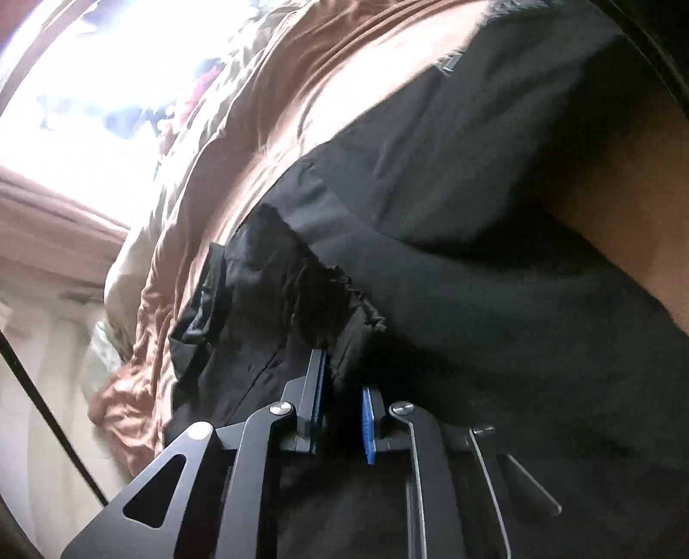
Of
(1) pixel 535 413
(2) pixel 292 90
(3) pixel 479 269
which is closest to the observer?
(1) pixel 535 413

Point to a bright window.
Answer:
[99, 86]

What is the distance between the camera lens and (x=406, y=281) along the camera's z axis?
0.440ft

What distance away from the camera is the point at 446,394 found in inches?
4.27

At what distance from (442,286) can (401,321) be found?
0.086 ft

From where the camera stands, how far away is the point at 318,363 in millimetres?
108

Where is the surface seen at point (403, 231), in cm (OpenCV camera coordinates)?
(3.5, -2.9, 14.2)

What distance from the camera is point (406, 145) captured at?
0.153 metres

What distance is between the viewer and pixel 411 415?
0.075 metres

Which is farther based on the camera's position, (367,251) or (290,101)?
(290,101)

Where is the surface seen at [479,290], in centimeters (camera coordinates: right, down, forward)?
(6.3, 0.2, 10.9)

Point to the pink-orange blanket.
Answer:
[267,142]

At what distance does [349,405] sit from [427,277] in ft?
0.228

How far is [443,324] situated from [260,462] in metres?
0.094

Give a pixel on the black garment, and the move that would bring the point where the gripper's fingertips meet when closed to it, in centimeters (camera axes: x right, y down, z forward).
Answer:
[323,301], offset (-0.8, -2.9, 1.3)

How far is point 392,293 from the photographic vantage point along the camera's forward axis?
0.137 meters

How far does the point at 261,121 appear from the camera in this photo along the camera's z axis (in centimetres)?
37.5

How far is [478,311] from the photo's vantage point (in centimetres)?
10.7

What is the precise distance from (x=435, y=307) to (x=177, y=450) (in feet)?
0.381
